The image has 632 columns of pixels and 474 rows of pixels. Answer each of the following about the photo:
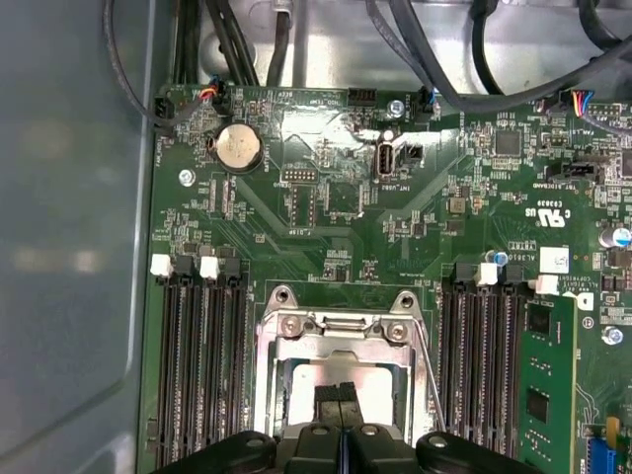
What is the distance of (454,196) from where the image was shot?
17.8cm

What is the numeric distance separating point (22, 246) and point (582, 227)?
0.701 ft

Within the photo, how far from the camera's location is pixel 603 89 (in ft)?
0.621

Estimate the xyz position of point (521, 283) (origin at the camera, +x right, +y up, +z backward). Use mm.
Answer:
(89, -18, -167)

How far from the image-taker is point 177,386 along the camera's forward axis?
0.574ft

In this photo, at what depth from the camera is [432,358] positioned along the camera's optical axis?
173 millimetres

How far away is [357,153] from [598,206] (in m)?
0.112

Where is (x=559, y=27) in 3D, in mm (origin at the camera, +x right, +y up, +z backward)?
(123, 107, -194)

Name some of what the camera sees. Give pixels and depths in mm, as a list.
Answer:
- cpu cover (341,328): 170 mm
- motherboard (327,197): 179 mm

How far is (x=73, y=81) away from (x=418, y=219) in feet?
0.465

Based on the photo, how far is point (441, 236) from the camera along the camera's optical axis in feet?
0.581

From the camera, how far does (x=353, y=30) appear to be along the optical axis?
19.6 centimetres

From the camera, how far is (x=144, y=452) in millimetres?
174

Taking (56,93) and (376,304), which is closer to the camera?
(56,93)

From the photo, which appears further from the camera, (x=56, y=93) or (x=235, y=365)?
(x=235, y=365)

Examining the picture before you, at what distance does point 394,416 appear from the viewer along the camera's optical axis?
0.169m

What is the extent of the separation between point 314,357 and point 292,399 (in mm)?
20
